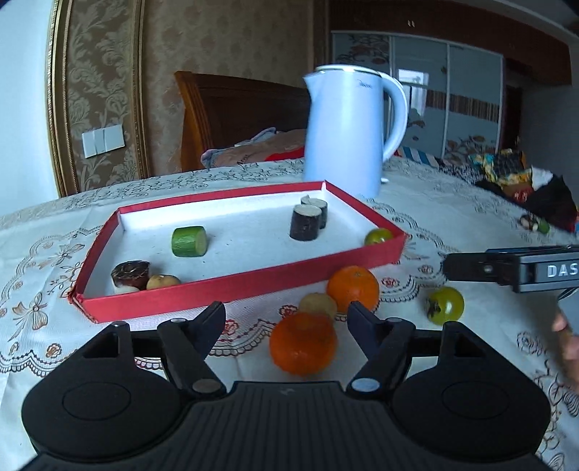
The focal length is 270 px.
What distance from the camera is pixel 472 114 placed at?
2.576 m

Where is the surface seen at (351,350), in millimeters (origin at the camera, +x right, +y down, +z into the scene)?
(47, 78, 181)

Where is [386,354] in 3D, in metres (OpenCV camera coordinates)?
(0.030, 0.034, 0.074)

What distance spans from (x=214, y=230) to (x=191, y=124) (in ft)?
3.223

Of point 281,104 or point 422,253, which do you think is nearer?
point 422,253

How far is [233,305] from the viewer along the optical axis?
22.2cm

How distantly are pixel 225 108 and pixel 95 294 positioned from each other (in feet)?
4.333

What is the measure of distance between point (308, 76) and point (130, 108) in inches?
31.56

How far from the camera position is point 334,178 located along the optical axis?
44.9 cm

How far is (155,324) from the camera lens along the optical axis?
195 mm

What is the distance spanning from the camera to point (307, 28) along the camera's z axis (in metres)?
2.168

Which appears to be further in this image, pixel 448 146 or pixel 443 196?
pixel 448 146

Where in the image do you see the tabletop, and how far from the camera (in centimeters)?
(452, 203), 46.7 centimeters

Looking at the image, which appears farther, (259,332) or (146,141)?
(146,141)

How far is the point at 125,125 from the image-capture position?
83.4 cm

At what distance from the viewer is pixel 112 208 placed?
41.4cm

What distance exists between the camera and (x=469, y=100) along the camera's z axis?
251.2 centimetres

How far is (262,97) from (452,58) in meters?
2.765
